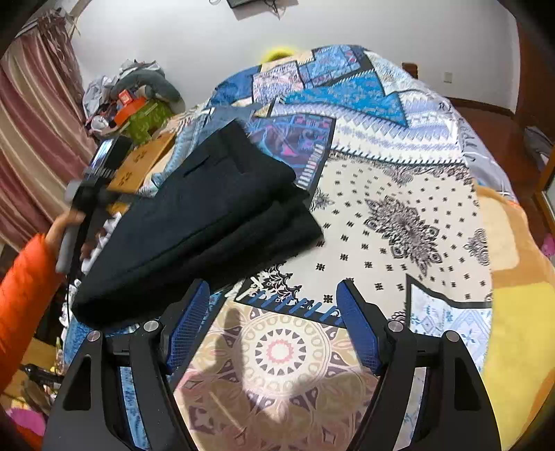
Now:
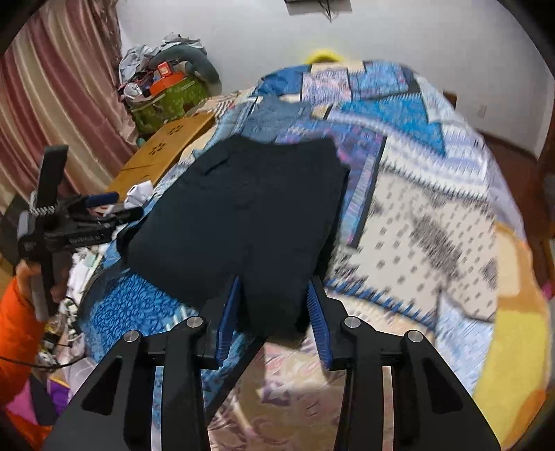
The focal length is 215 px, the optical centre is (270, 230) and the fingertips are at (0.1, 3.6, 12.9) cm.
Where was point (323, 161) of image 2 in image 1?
[250, 165]
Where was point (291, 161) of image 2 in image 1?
[223, 171]
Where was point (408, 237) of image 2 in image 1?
[362, 227]
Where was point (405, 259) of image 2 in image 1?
[359, 253]
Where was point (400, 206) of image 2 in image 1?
[353, 192]
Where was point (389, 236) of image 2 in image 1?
[337, 229]
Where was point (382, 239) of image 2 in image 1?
[327, 235]
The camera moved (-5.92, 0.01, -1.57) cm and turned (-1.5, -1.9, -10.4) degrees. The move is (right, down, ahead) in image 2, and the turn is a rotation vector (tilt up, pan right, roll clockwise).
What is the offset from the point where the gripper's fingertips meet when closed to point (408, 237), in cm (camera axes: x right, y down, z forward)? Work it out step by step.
Same point in image 1: (362, 227)
Lens distortion: too large to triangulate
Depth by eye ≈ 19.5 cm
Right of the camera ≈ 14.6 cm
Down from the camera ≈ 0.8 cm
From the fingertips = (right, down, depth) - fingertips = (14.6, 0.8, 19.5) - (0.1, 3.6, 12.9) = (14.5, -2.8, 6.6) cm
Would closing now pinch that exact spot? no
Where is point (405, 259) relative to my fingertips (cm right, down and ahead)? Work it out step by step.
Same point in image 1: (359, 253)
Lens distortion: too large to triangulate
Depth by eye ≈ 17.4 cm
Right of the camera ≈ 12.8 cm
Down from the camera ≈ 2.8 cm
From the fingertips = (right, down, depth) - fingertips = (12.8, 2.8, 17.4) - (0.1, 3.6, 12.9) = (12.7, -0.8, 4.5) cm
Would closing now pinch that exact spot? no
